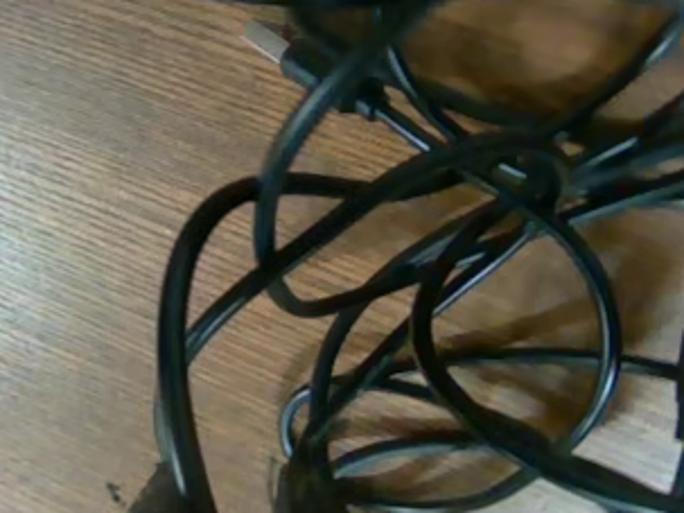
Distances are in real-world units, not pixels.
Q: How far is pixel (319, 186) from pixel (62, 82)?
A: Roughly 6.8 cm.
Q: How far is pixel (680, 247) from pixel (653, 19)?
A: Roughly 4.5 cm.
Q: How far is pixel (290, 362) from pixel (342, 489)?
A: Roughly 3.5 cm.
